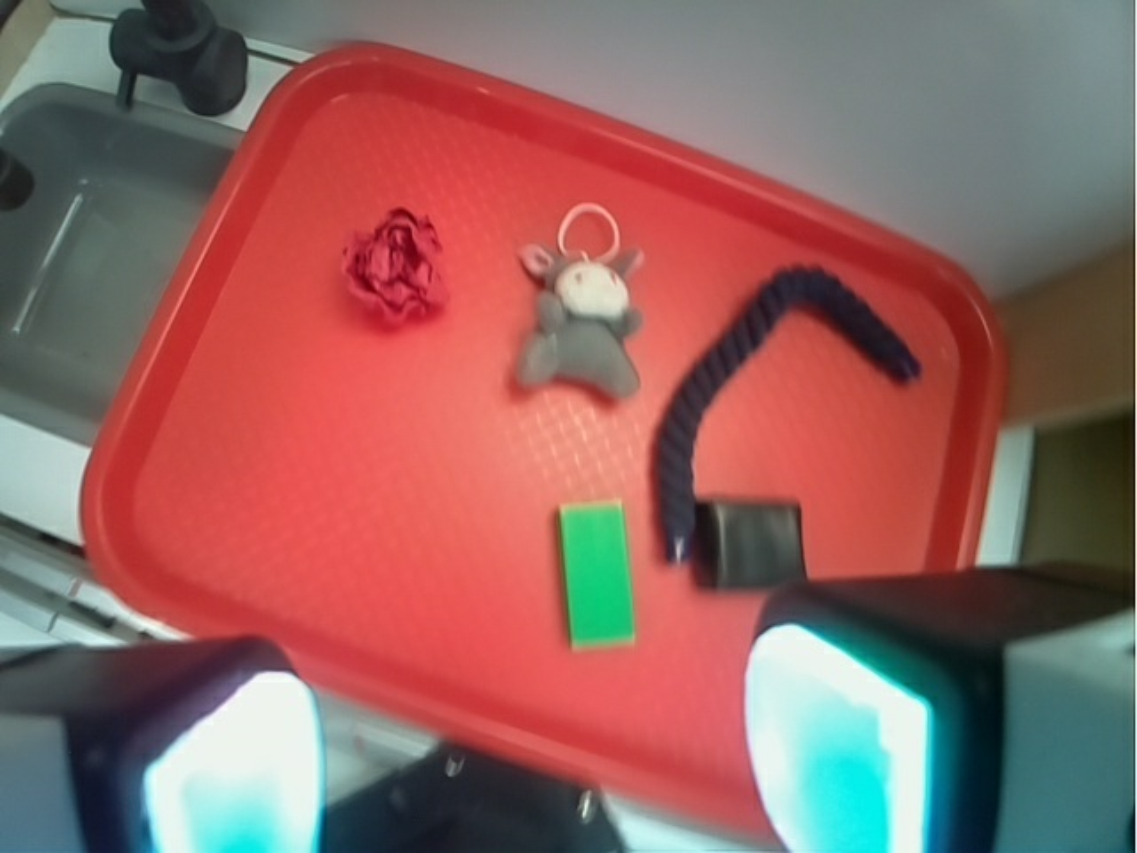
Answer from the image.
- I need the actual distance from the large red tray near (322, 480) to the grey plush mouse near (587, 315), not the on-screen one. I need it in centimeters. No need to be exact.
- 14cm
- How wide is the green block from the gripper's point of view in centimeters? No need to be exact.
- 3cm
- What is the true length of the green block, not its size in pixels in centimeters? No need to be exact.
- 6cm
